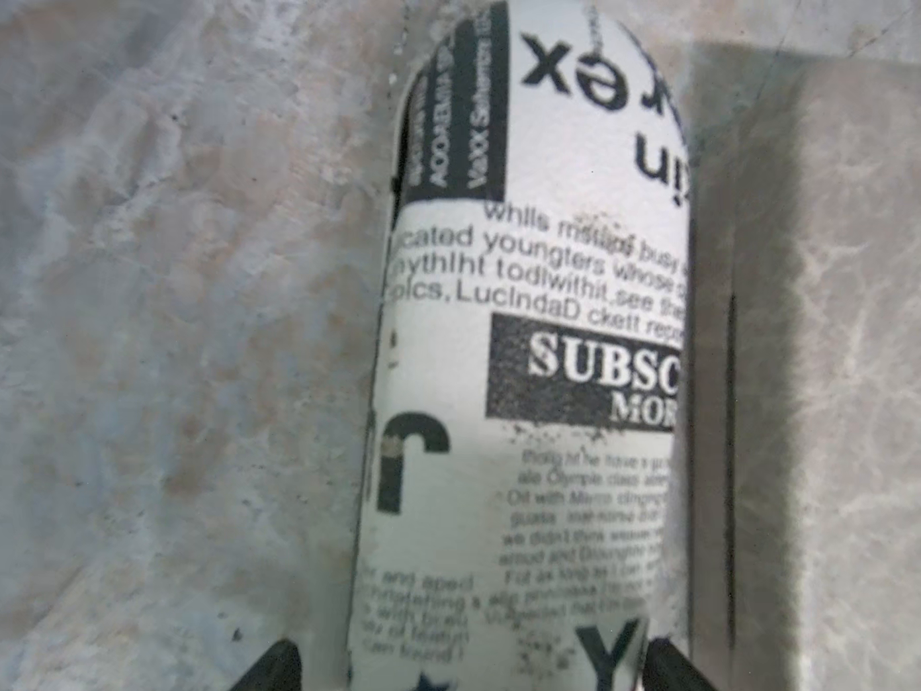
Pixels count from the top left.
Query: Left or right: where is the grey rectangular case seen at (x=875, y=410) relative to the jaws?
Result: Right.
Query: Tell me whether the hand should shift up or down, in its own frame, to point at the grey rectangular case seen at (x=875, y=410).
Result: Up.
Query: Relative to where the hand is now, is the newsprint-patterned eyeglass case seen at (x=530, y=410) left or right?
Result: Right.
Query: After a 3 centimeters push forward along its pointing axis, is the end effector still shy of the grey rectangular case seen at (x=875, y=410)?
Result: Nope.
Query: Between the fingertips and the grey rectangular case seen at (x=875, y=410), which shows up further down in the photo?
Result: The fingertips.
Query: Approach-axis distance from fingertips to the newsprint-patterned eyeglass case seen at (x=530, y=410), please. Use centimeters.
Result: 0.8 centimeters.
